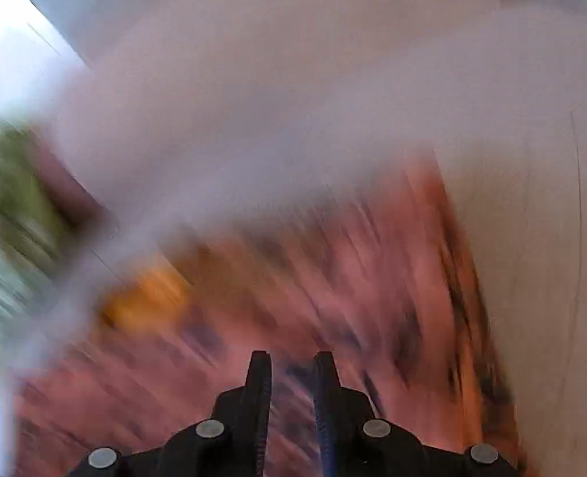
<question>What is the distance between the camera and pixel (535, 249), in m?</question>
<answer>0.139 m</answer>
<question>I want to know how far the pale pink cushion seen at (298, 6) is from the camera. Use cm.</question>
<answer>32.7 cm</answer>
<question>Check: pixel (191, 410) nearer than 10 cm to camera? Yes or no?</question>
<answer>no</answer>
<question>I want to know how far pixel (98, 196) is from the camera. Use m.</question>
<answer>0.440 m</answer>
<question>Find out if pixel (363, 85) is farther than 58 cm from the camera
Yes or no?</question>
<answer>no</answer>
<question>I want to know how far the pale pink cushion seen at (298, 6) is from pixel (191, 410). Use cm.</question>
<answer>39.2 cm</answer>
